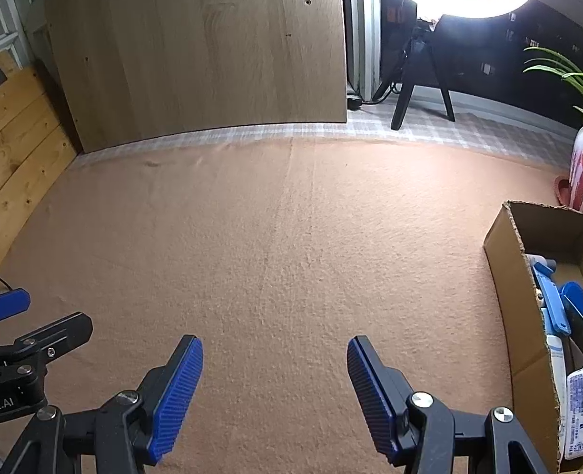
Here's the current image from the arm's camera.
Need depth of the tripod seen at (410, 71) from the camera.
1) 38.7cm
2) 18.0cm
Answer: 1)
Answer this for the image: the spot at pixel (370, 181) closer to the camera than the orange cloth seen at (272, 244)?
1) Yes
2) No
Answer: 2)
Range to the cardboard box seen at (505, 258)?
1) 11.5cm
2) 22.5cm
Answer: 2)
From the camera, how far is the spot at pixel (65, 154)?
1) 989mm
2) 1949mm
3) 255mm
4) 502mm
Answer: 4)
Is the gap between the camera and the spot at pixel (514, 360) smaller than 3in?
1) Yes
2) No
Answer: 2)
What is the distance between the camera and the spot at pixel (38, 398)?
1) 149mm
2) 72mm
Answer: 2)
